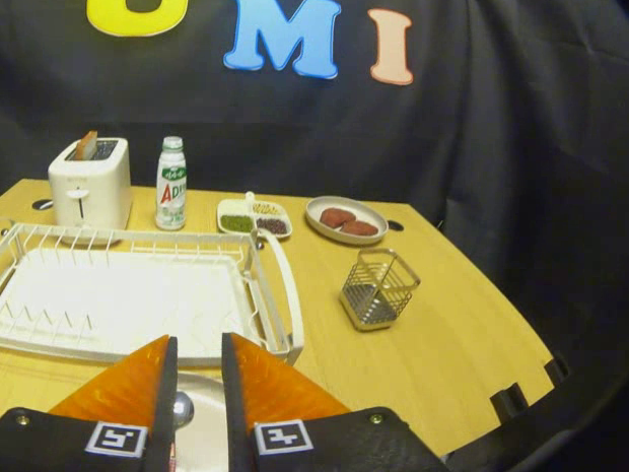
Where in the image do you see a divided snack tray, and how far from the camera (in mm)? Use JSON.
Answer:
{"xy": [261, 217], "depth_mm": 691}

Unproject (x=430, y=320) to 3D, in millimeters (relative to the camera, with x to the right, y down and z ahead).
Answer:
(192, 149, 491)

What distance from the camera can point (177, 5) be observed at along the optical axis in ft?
2.039

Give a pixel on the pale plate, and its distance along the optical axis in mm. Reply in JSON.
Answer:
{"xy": [200, 455], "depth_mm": 220}

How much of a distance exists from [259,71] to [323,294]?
702mm

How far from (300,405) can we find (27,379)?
1.097 feet

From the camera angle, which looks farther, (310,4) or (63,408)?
(310,4)

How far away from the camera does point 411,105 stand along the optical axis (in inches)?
40.88

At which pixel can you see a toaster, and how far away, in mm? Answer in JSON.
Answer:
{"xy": [89, 182], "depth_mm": 410}

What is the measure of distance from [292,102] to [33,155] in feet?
2.533

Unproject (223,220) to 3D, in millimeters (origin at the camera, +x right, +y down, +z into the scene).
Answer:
(-180, -34, 645)

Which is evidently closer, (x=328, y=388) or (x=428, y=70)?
(x=328, y=388)

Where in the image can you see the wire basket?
(377,289)

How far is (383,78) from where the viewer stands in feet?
3.168

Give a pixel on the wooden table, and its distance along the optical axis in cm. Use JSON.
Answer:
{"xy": [459, 347], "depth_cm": 43.4}

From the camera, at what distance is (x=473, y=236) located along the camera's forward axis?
3.627ft

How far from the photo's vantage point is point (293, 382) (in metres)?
0.107

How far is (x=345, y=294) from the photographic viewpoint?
1.587ft

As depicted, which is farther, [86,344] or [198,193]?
[198,193]

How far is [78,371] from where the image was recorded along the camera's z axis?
264 mm

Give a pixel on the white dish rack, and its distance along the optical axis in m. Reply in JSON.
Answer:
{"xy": [114, 292], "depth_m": 0.390}

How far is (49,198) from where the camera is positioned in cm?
57.3

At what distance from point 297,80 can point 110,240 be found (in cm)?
72.6
